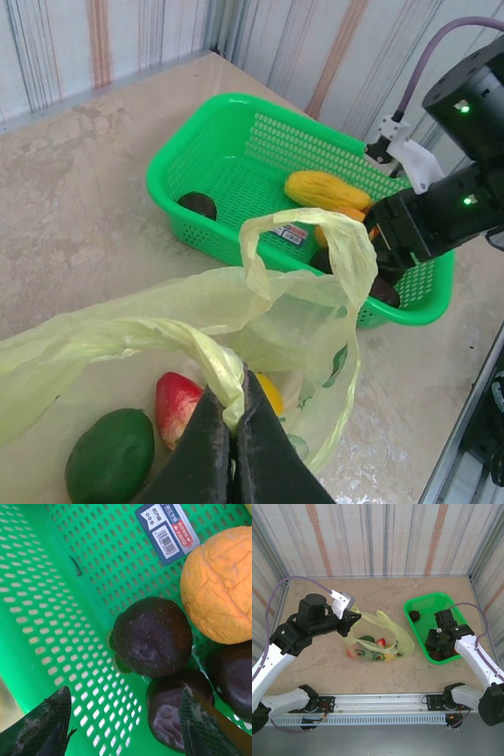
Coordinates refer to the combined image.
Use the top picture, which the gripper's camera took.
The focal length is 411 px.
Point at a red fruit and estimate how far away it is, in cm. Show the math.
Position in the image: (177, 405)
Opposite edges: (158, 429), (185, 377)
Apparent size = √((185 − 158)² + (429 − 377)²) = 59 px
Physical size ≈ 5.2 cm
Distance = focal length × physical size ÷ apparent size = 411 × 5.2 ÷ 59 = 36.2 cm
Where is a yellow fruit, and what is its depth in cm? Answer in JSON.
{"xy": [326, 192], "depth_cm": 58.3}
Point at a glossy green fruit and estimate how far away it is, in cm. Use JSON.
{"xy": [110, 457], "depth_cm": 33.3}
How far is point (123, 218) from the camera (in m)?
0.550
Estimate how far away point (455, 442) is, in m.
0.458
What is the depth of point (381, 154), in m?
0.386
